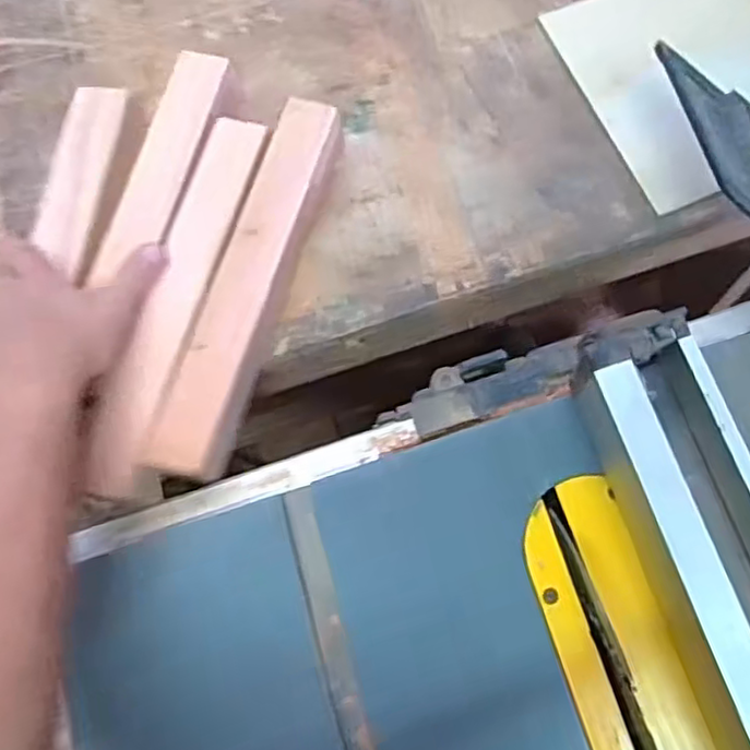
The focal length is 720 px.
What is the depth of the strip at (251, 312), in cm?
53.5
